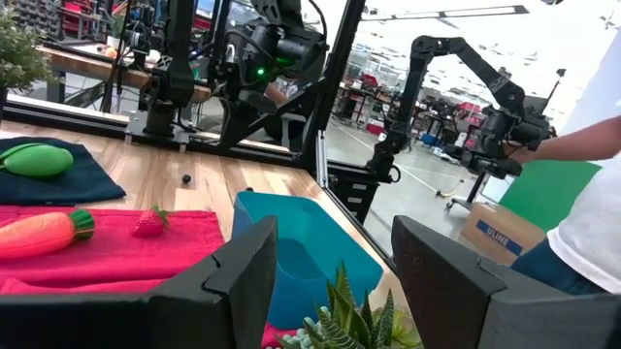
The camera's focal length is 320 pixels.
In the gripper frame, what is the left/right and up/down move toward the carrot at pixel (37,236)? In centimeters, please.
To line the gripper up with the carrot at pixel (37,236) in its own frame, it should move 27.5 centimeters left and 10.0 centimeters down.
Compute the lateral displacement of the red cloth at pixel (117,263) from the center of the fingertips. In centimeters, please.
21.3 centimeters left, roughly.
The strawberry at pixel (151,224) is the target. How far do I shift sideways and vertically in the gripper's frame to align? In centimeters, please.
To center the strawberry at pixel (151,224) on the tool axis, the gripper moves 21.0 centimeters left and 13.2 centimeters down.
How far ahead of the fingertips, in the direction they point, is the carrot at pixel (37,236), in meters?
0.165 meters in the pointing direction.
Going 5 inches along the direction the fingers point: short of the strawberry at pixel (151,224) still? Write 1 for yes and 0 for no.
1
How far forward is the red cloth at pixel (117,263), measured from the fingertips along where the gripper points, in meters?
The red cloth at pixel (117,263) is 0.177 meters ahead.
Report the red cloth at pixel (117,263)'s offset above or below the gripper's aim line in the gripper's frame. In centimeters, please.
For the arm to point straight at the red cloth at pixel (117,263), its up/down shift in gripper coordinates is 13.9 centimeters down.
